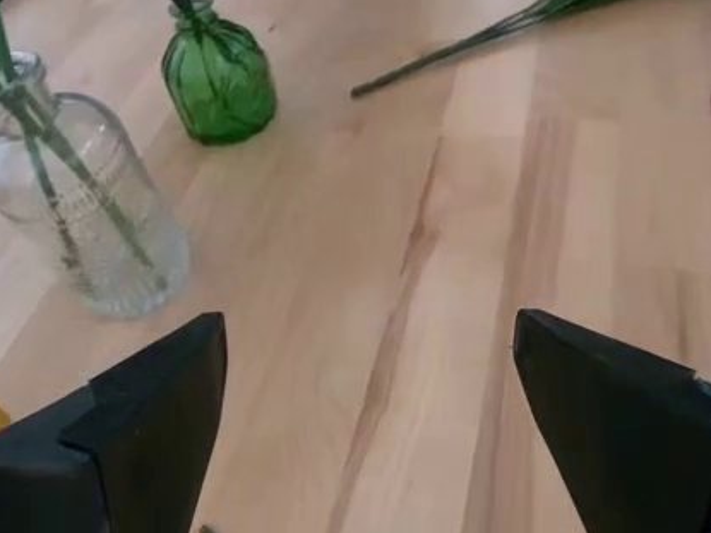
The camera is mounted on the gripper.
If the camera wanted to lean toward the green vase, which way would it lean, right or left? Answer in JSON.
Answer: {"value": "left"}
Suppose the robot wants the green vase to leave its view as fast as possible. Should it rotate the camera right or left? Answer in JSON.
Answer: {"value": "right"}
